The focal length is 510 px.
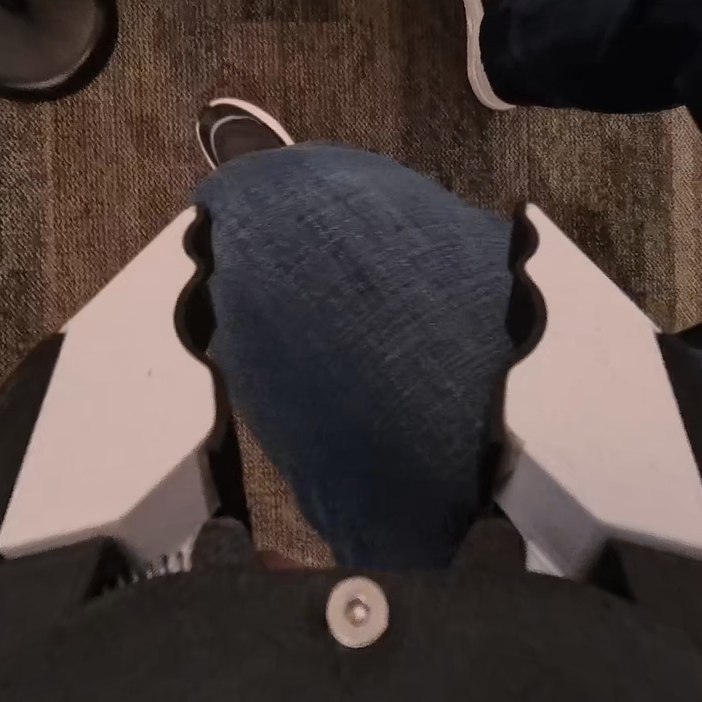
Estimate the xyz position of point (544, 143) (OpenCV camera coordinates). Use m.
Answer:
(0.314, -0.340, 0.769)

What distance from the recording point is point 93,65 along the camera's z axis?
68.0 centimetres

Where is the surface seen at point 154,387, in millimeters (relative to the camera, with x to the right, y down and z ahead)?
(-30, 4, 80)

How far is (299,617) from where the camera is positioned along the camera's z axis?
55 millimetres

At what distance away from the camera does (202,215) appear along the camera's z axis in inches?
4.69

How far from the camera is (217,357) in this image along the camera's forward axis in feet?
0.701

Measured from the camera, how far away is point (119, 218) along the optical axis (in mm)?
740

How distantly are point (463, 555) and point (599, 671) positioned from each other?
16mm

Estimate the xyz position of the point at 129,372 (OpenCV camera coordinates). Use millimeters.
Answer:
(-35, 2, 83)

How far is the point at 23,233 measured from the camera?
2.409 feet

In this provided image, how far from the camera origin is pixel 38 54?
65.6 centimetres

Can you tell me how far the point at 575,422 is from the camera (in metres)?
0.075

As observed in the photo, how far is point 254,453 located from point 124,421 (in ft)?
2.492

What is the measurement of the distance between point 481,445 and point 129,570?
11.2 centimetres

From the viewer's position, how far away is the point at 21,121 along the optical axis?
2.305 feet
